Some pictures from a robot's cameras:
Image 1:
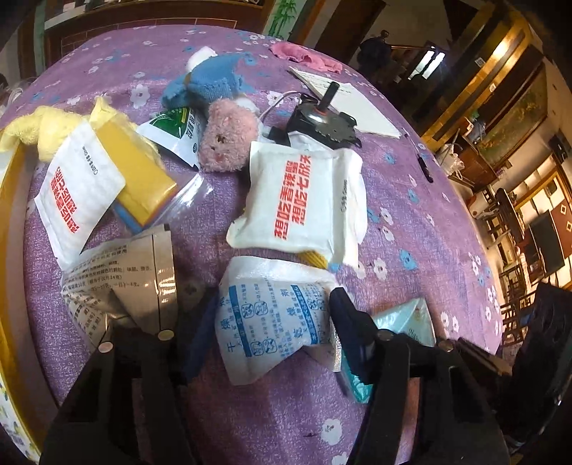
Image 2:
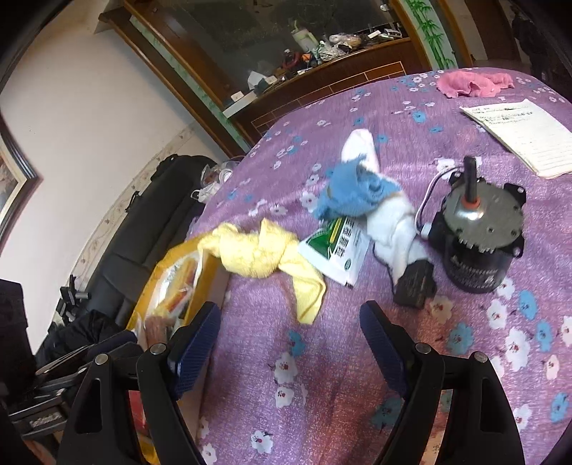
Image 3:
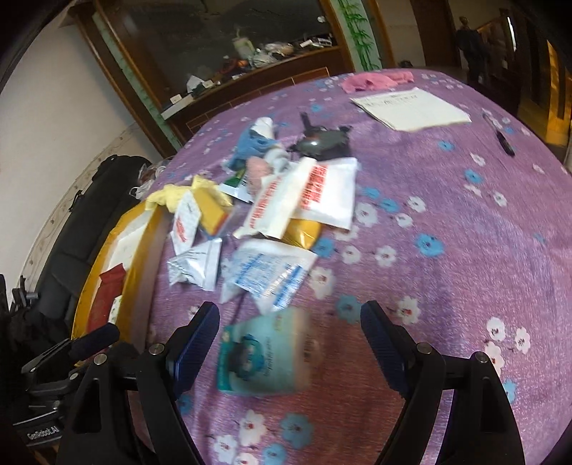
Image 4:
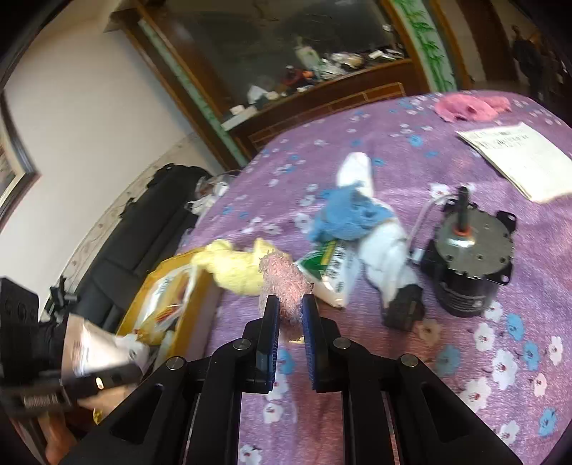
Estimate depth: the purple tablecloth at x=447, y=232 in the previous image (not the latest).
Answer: 6.1 in
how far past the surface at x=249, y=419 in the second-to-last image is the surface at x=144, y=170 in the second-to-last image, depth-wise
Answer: 35.8 in
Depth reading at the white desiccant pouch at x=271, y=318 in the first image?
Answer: 3.6 in
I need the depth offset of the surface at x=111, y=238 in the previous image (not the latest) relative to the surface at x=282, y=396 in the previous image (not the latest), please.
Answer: 8.9 in
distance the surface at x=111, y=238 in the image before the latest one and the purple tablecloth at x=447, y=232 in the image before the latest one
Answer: 21.4 in
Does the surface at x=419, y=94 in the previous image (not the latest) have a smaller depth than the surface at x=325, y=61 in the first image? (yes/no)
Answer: yes
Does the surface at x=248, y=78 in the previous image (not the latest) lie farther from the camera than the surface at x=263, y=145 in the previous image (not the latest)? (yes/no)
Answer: yes
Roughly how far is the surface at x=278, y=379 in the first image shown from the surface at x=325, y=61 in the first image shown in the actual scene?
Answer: 23.9 in
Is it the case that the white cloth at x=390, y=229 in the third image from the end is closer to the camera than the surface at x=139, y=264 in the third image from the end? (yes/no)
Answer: yes
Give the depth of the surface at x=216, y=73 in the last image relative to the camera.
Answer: 41.8 in
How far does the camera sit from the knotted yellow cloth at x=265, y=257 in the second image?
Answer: 8.0 in
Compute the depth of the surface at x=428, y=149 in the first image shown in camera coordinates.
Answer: 15.3 in
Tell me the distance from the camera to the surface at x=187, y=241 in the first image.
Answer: 4.9 in
